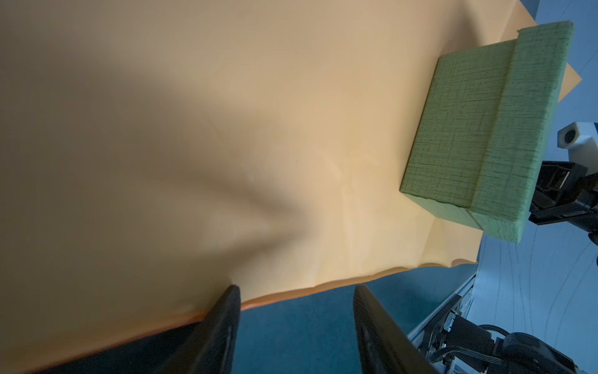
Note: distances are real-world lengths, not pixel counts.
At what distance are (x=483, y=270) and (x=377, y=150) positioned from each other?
0.691 m

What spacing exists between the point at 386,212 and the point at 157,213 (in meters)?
0.156

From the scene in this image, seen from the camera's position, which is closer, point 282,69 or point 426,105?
point 282,69

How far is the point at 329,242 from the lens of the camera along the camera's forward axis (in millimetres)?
129

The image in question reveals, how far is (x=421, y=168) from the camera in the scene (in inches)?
6.87

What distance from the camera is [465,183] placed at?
151mm

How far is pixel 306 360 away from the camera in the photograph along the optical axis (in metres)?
0.139

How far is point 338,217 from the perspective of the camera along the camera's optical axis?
131mm

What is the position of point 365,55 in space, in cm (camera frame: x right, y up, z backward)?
(4.1, 7.0, -12.5)

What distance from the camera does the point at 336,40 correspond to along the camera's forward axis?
0.357 feet

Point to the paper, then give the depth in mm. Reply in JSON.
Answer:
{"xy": [226, 129], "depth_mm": 79}

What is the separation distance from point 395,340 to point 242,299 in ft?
0.210

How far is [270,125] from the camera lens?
9.1cm

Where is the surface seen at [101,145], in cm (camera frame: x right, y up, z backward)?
(-5.4, 0.9, -5.8)

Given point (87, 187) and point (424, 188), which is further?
point (424, 188)

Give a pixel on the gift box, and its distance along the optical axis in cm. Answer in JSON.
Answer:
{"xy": [479, 129], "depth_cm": 15.3}

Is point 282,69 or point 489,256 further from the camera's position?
point 489,256

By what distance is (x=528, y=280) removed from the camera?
0.528 metres

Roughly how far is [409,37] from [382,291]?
19.8cm
